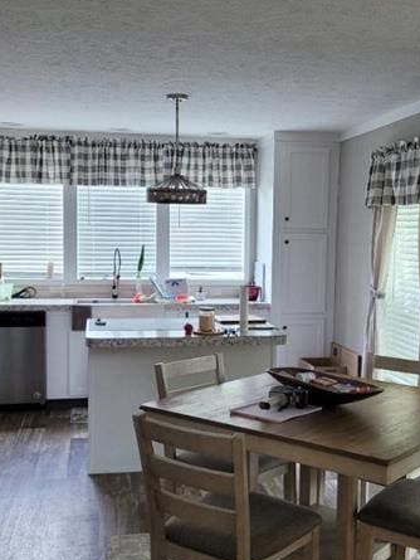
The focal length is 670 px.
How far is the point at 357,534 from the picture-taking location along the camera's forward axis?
2243 mm

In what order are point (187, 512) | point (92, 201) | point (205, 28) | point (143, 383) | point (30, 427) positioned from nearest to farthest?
point (187, 512), point (205, 28), point (143, 383), point (30, 427), point (92, 201)

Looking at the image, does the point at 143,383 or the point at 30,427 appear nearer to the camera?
the point at 143,383

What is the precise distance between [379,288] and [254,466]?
98.8 inches

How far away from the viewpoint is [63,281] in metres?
6.40

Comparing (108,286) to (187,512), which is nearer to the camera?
(187,512)

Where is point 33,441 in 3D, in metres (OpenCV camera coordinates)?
(-1.31, 1.20, 5.05)

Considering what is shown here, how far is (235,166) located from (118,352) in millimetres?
2789

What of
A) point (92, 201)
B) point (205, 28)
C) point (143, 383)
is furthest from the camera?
point (92, 201)

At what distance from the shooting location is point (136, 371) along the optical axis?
14.2 feet

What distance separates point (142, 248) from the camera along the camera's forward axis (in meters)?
6.49

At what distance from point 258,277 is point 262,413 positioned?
13.7ft

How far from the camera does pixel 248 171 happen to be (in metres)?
6.48

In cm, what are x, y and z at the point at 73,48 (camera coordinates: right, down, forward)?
(-66, -113, 335)

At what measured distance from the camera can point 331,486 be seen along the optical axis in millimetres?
4080

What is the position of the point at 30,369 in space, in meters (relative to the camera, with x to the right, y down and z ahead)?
(-1.53, 0.77, 5.82)

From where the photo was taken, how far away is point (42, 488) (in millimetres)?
4094

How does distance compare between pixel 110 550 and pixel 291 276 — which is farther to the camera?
pixel 291 276

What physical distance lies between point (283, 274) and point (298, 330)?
21.1 inches

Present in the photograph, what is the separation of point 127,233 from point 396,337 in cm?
287

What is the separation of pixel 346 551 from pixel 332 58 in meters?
2.38

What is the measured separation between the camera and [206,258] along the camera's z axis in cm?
664

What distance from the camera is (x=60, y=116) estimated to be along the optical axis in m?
5.41
